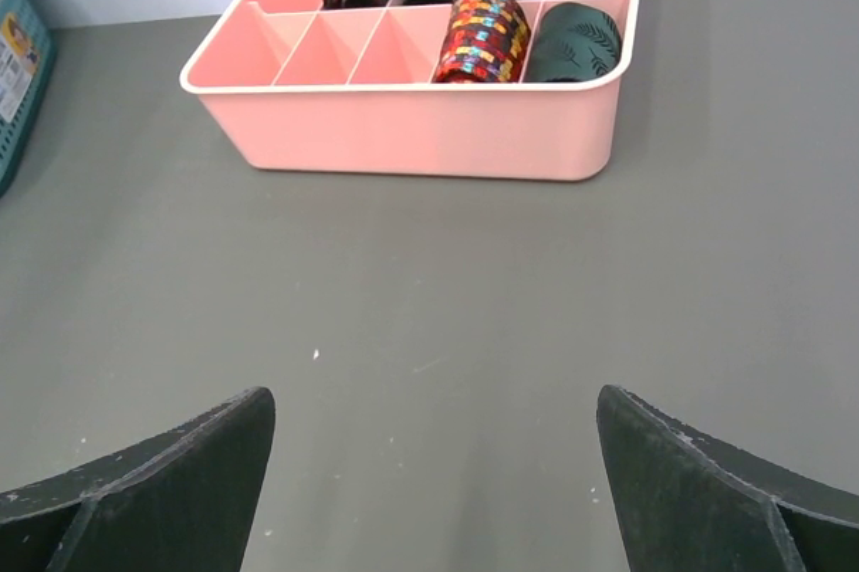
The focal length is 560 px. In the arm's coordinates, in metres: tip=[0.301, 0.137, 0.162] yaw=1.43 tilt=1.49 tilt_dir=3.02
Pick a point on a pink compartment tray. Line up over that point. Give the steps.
Pink compartment tray: at (311, 88)
Where the gripper would land: (499, 539)
Error right in the picture: about -0.095 m
Error up in the picture: about 0.256 m
Picture right, in the arm's axes = (cos(yaw), sin(yaw)) = (cos(1.43), sin(1.43)) = (0.140, 0.990)
Picture up, in the arm's axes = (-sin(yaw), cos(yaw)) = (-0.990, 0.140)
Move = error right * picture right + error up * picture up = -0.095 * (0.140, 0.990) + 0.256 * (-0.990, 0.140) = (-0.267, -0.058) m
New position = tip + move = (0.301, 0.137) + (-0.267, -0.058) = (0.034, 0.079) m
Length of the move = sqrt((-0.267)^2 + (-0.058)^2) = 0.273 m
Lined up to begin with (within 0.02 m)? 0.273 >= 0.02, so no
